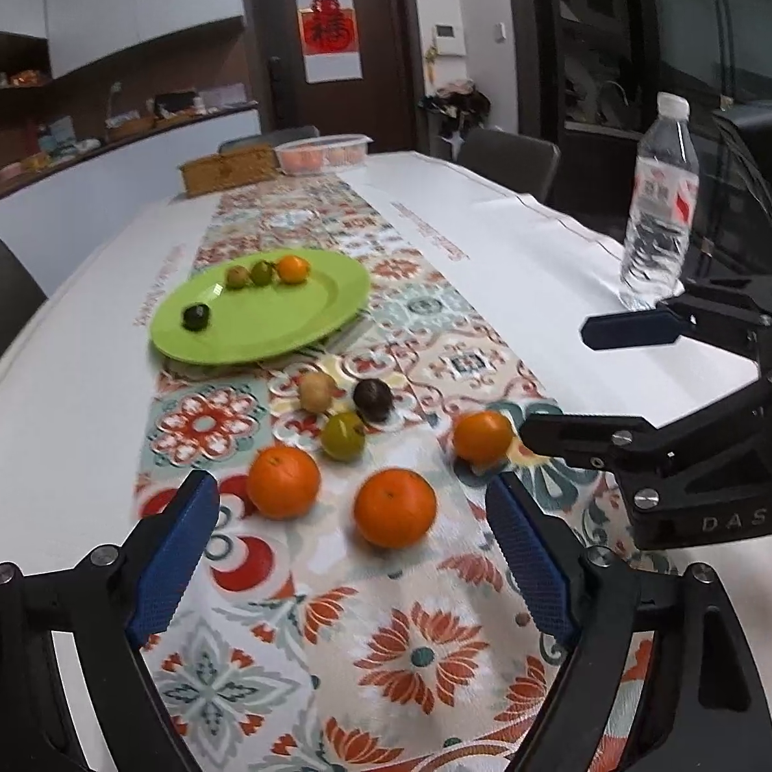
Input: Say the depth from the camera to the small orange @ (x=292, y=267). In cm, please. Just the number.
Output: 40.2
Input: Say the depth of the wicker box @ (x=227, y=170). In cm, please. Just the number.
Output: 92.6
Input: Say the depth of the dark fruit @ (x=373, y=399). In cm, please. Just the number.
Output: 24.9
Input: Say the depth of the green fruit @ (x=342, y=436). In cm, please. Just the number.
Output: 22.2
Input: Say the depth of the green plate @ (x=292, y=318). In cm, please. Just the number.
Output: 36.4
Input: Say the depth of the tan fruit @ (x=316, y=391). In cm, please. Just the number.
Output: 25.4
